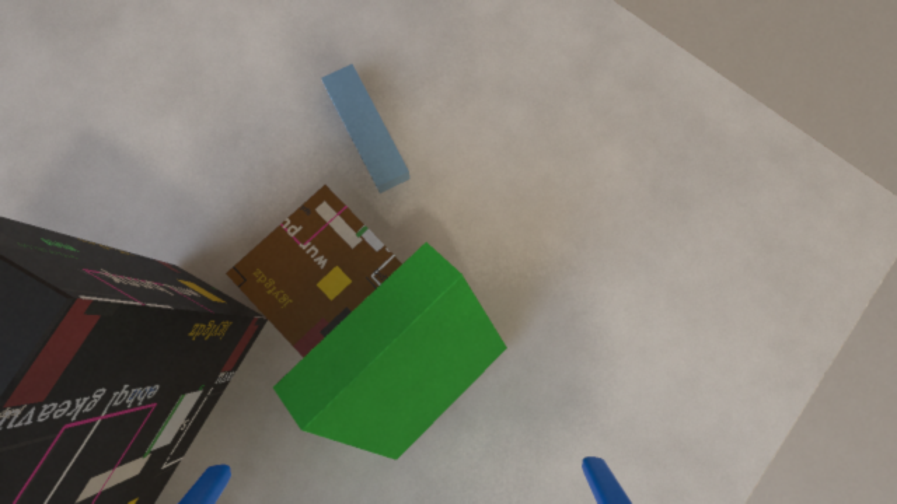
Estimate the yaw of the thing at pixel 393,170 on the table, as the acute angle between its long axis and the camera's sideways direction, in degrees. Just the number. 63
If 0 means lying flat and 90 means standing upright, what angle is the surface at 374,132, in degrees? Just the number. 0
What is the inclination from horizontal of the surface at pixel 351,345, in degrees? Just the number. 26
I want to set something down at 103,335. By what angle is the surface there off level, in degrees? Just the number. 90
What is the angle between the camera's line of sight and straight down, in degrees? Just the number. 9
